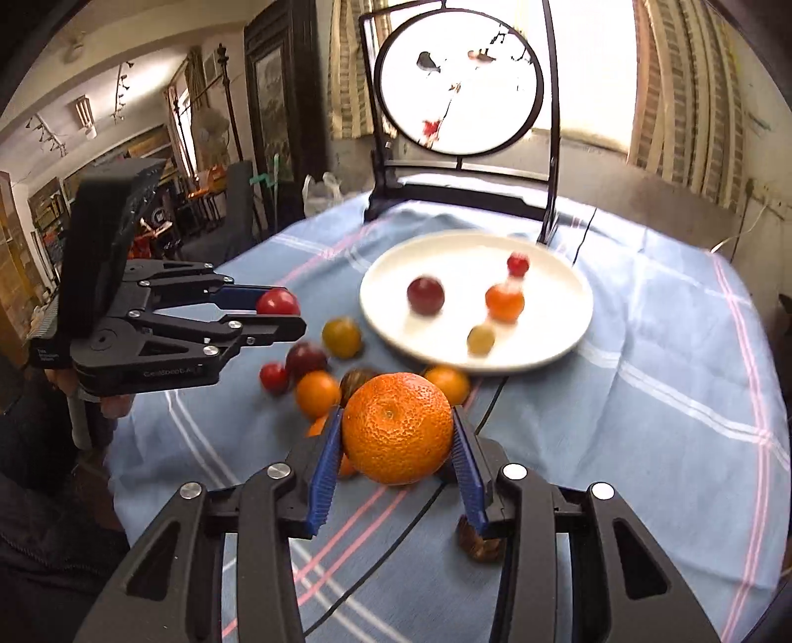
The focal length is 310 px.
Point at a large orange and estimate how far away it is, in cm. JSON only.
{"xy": [397, 429], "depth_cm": 10.1}
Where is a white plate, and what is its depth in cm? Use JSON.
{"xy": [469, 259], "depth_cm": 39.9}
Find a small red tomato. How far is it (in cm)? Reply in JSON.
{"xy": [273, 376], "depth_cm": 26.0}
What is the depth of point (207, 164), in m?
2.306
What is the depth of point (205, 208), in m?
2.894
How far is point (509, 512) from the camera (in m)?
0.065
